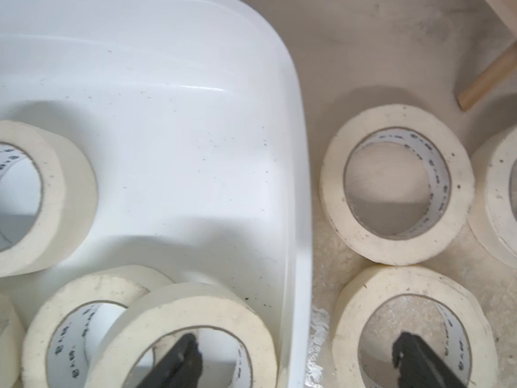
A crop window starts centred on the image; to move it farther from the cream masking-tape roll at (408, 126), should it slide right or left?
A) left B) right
A)
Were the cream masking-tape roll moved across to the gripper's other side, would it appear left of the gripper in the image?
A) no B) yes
B)
